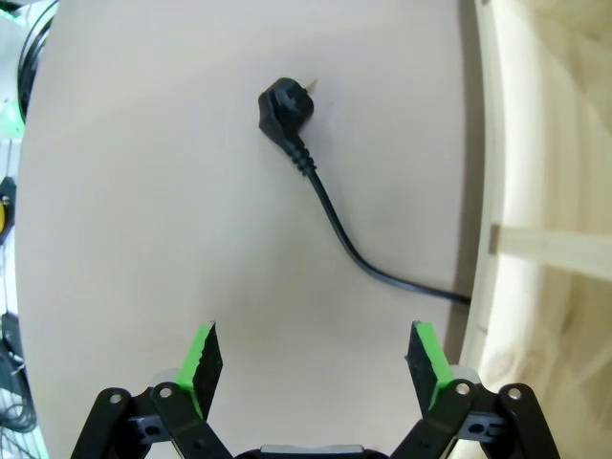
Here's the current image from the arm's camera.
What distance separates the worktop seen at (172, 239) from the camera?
10.1 inches
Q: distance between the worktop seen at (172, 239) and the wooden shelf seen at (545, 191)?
11.1 inches
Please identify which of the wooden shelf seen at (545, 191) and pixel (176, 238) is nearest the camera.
the wooden shelf seen at (545, 191)
